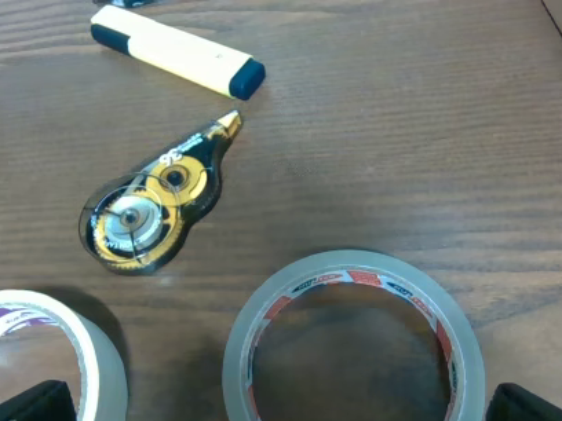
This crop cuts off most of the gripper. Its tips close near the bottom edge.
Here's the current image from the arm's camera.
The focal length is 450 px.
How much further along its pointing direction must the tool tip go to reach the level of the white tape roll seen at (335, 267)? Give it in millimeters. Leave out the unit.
88
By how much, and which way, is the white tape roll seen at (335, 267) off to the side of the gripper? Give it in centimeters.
right by 2.5
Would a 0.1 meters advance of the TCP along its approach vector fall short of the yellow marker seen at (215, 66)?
yes
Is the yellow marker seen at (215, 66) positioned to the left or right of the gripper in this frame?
left
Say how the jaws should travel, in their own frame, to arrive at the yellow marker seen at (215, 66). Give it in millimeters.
left by 32 / up by 54 / forward by 188
